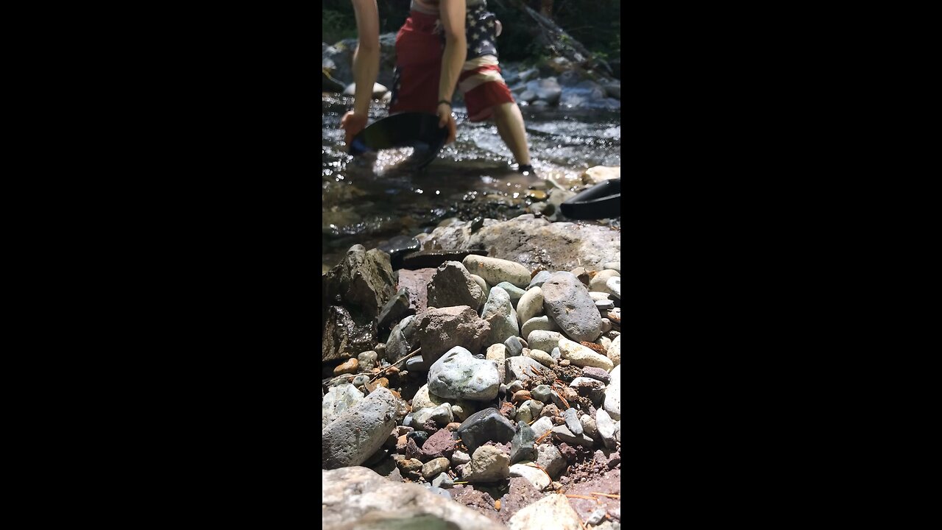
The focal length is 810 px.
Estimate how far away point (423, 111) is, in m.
2.406
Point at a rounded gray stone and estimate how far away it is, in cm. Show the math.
Pixel: (360, 430)
Opposite edges: (322, 468), (394, 396)
Size in the image = √((394 - 322)² + (468 - 396)²) = 102 px
Real size ≈ 14.0 cm
Distance from the camera = focal length × real size / size in the image = 810 × 14.0 / 102 = 111.2 cm
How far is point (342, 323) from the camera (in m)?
1.505
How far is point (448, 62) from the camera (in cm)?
219.1
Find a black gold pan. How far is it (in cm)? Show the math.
Pixel: (403, 137)
Opposite edges: (353, 138), (447, 136)
Size in the image = √((447 - 353)² + (138 - 136)²) = 94 px
Real size ≈ 29.3 cm
Distance from the camera = focal length × real size / size in the image = 810 × 29.3 / 94 = 252.5 cm
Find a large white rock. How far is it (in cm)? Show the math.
Pixel: (464, 376)
Opposite edges: (429, 371), (500, 382)
Size in the image = √((500 - 429)² + (382 - 371)²) = 72 px
Real size ≈ 10.9 cm
Distance from the camera = focal length × real size / size in the image = 810 × 10.9 / 72 = 122.6 cm
